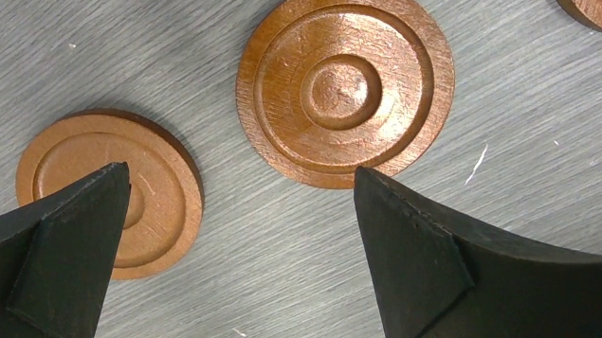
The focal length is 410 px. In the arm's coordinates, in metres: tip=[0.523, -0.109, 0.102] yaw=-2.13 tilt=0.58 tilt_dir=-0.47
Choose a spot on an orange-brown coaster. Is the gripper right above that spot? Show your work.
Orange-brown coaster: pixel (98, 138)
Where the gripper would land: (250, 118)
Offset right in the picture ≈ -0.084 m
Offset up in the picture ≈ -0.013 m
Picture right, in the arm's axes = (cos(yaw), sin(yaw)) = (cos(-2.13), sin(-2.13)) = (-0.531, -0.848)
Picture up, in the arm's axes = (-sin(yaw), cos(yaw)) = (0.848, -0.531)
Move = offset right * picture right + offset up * picture up = -0.084 * (-0.531, -0.848) + (-0.013) * (0.848, -0.531) = (0.034, 0.078) m
Target = tip + move = (0.523, -0.109) + (0.034, 0.078) = (0.557, -0.031) m
Distance to move = sqrt(0.034^2 + 0.078^2) = 0.085 m
Lined up (within 0.02 m)? 0.085 >= 0.02, so no
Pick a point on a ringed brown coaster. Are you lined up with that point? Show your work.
Ringed brown coaster: pixel (346, 77)
Where the gripper would land: (250, 118)
Offset right in the picture ≈ 0.049 m
Offset up in the picture ≈ 0.023 m
Picture right, in the arm's axes = (cos(yaw), sin(yaw)) = (cos(-2.13), sin(-2.13)) = (-0.531, -0.848)
Picture up, in the arm's axes = (-sin(yaw), cos(yaw)) = (0.848, -0.531)
Move = offset right * picture right + offset up * picture up = 0.049 * (-0.531, -0.848) + 0.023 * (0.848, -0.531) = (-0.007, -0.054) m
Target = tip + move = (0.523, -0.109) + (-0.007, -0.054) = (0.516, -0.163) m
Distance to move = sqrt((-0.007)^2 + (-0.054)^2) = 0.054 m
Lined up (within 0.02 m)? 0.054 >= 0.02, so no
